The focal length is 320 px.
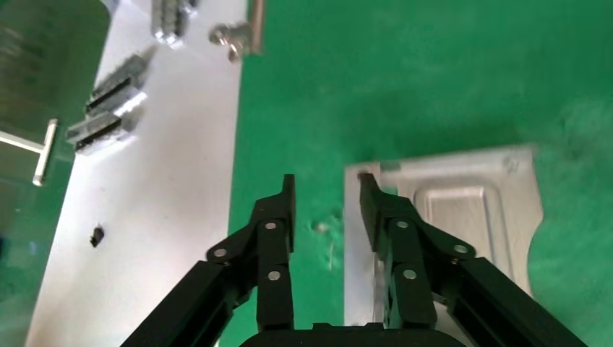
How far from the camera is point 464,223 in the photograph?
20.1 centimetres

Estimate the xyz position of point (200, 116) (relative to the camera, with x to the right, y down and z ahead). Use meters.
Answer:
(-0.177, -0.101, 0.523)

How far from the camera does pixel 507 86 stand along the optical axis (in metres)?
0.217

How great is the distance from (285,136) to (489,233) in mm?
174

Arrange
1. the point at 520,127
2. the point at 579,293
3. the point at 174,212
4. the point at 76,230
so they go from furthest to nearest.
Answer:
the point at 76,230
the point at 174,212
the point at 520,127
the point at 579,293

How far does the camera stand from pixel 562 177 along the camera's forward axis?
18.7 cm

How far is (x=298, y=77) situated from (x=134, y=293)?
39.6cm

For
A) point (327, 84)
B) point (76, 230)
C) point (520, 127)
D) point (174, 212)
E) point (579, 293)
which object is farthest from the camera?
point (76, 230)

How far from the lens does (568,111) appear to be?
0.197m

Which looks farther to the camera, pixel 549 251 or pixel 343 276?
pixel 343 276

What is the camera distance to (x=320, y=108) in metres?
0.275

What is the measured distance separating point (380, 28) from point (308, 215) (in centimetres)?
17.6

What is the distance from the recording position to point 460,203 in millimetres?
206

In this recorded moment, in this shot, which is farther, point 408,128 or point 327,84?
point 327,84

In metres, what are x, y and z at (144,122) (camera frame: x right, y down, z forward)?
(-0.303, -0.102, 0.581)

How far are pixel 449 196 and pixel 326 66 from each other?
159 mm

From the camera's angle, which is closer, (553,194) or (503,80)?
(553,194)

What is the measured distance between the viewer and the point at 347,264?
0.221 m

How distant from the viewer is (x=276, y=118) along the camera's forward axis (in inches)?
11.45

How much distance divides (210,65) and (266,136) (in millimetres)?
338

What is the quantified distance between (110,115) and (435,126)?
59.8cm

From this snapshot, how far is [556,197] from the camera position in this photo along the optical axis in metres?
0.185

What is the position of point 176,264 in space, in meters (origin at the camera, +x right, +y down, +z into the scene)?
(-0.184, 0.124, 0.441)
